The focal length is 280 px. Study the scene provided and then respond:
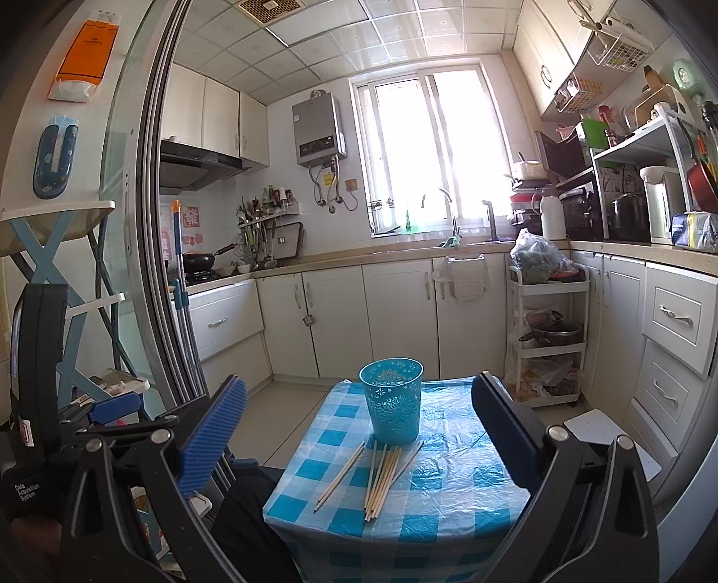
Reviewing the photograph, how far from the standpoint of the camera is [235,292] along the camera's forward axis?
147.7 centimetres

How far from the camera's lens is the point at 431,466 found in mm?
436

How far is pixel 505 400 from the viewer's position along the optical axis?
8.9 centimetres

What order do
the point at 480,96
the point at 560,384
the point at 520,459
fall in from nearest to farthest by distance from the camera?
the point at 520,459 → the point at 560,384 → the point at 480,96

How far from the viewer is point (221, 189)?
2037 mm

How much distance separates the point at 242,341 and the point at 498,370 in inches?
57.92

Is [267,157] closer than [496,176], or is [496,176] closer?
[496,176]

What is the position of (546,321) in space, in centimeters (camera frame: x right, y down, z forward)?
(87.4, 9.9, 106.6)

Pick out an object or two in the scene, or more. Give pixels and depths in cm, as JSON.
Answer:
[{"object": "cloth", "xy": [449, 516], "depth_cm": 30.7}, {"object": "chopsticks", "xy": [386, 476], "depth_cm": 42.6}]

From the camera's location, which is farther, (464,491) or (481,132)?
(481,132)

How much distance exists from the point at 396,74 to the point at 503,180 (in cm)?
124.3

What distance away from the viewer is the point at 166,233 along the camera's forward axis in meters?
1.552

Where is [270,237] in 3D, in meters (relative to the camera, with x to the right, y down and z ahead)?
(-0.683, -0.493, 2.048)

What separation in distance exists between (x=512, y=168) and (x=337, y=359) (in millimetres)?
1764

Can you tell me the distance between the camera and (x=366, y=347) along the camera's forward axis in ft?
5.030

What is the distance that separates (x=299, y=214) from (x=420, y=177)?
0.968 metres

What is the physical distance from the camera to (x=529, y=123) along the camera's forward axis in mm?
1338

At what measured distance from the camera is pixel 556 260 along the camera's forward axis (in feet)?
2.962
